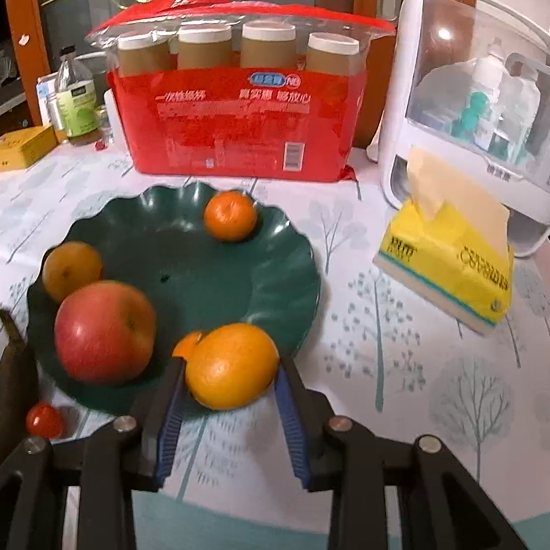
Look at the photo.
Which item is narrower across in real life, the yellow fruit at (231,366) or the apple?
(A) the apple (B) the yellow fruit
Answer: B
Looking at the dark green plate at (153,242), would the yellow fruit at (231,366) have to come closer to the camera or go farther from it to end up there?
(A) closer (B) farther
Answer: B
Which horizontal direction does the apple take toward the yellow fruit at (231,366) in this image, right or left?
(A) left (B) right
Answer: B
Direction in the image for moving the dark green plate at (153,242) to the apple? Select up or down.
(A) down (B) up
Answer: A
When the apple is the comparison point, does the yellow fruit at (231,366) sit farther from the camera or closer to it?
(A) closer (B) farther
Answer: A
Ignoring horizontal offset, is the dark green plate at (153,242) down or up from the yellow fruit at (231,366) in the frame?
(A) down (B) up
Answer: B
